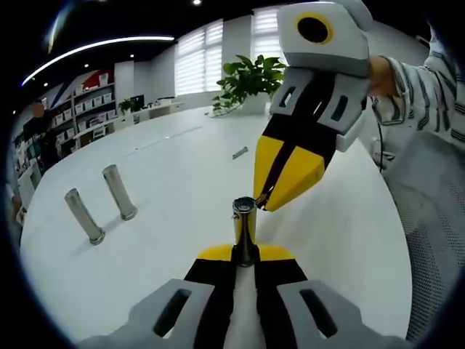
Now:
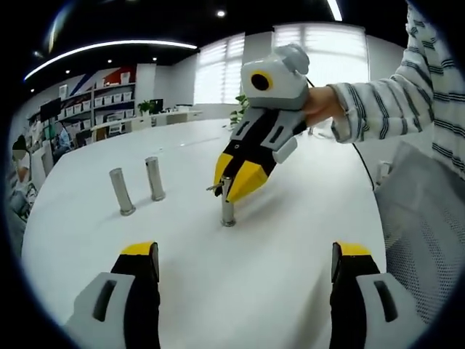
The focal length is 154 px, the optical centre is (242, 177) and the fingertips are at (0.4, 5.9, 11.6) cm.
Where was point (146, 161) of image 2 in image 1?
[103, 173]
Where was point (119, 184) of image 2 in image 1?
[77, 208]
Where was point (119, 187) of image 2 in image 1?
[79, 211]
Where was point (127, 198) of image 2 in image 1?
[91, 223]
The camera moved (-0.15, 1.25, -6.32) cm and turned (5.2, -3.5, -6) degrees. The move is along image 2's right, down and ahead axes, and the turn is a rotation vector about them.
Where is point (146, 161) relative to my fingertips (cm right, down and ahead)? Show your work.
Same point in image 1: (103, 173)
Lens distortion: too large to triangulate
Depth by eye ≈ 18.2 cm
Right of the camera ≈ -13.3 cm
Down from the camera ≈ -2.3 cm
Offset = (right, down, depth) - fingertips = (-13.3, -2.3, 18.2) - (0.4, 5.9, 11.6) = (-13.7, -8.2, 6.6) cm
Between the fingers? no
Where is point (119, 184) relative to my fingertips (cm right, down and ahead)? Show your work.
Same point in image 1: (77, 208)
Lens distortion: too large to triangulate
Depth by eye ≈ 15.1 cm
Right of the camera ≈ -15.8 cm
Down from the camera ≈ 0.9 cm
Offset = (right, down, depth) - fingertips = (-15.8, 0.9, 15.1) - (0.4, 5.9, 11.6) = (-16.2, -5.0, 3.5) cm
Between the fingers? no
